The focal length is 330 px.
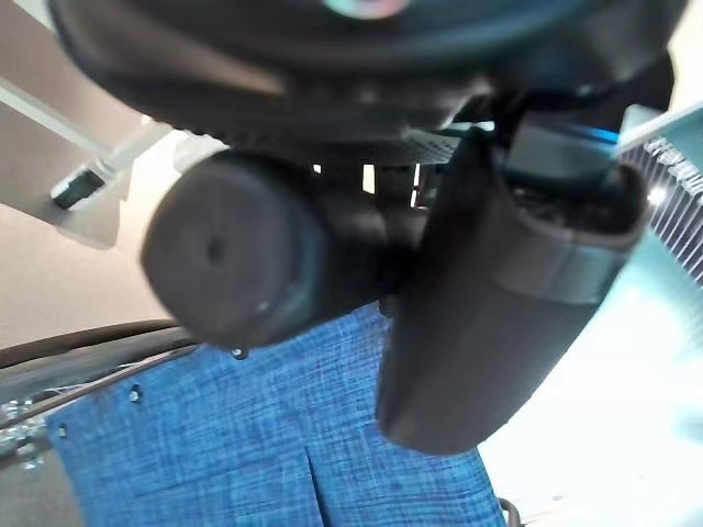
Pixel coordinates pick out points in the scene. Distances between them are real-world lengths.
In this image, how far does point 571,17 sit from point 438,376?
2.33 inches

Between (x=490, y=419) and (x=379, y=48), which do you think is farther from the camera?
(x=490, y=419)

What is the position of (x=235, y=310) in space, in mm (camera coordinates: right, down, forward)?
(-19, 5, 49)

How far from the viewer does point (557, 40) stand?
0.140 ft

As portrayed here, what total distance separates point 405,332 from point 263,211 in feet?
0.130

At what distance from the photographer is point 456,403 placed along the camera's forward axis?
0.070m

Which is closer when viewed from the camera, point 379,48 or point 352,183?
point 379,48

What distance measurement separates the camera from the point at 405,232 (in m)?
0.072

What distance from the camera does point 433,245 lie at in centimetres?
6.2

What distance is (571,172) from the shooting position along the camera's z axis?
2.12 inches

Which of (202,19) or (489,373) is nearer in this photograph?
(202,19)

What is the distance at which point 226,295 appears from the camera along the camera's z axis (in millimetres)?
49

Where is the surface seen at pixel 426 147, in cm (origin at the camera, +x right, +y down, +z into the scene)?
(1.4, -3.1, 7.9)

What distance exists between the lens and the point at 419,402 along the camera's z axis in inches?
2.89

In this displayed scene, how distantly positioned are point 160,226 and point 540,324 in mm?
62

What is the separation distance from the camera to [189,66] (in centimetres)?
4.4

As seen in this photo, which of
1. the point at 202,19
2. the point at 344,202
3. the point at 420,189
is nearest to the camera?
the point at 202,19

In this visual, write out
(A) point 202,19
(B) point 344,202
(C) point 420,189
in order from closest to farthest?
1. (A) point 202,19
2. (B) point 344,202
3. (C) point 420,189

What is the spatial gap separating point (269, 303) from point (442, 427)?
5.2 centimetres

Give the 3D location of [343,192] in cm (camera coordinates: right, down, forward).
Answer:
(-0.5, -1.6, 6.2)

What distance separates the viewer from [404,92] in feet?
0.163

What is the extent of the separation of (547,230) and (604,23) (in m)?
0.026
